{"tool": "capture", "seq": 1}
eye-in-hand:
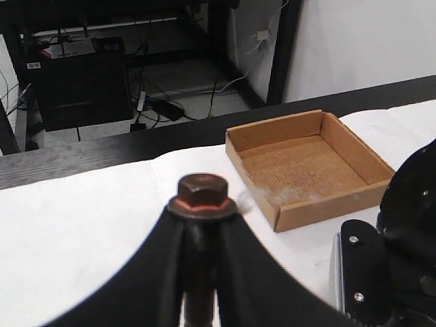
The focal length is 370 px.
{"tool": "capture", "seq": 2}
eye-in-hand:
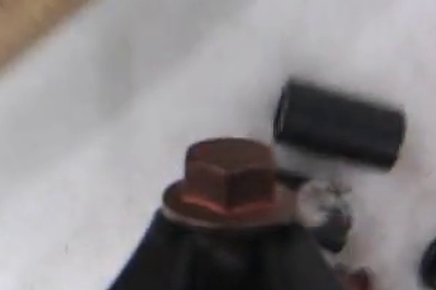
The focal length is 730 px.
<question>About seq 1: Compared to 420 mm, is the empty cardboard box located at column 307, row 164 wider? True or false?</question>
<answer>False</answer>
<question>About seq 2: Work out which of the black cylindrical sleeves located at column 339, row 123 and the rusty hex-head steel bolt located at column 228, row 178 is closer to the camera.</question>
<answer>It's the rusty hex-head steel bolt.</answer>
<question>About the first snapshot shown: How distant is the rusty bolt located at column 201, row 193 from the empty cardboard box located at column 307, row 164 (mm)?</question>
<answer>Looks like 435 mm.</answer>
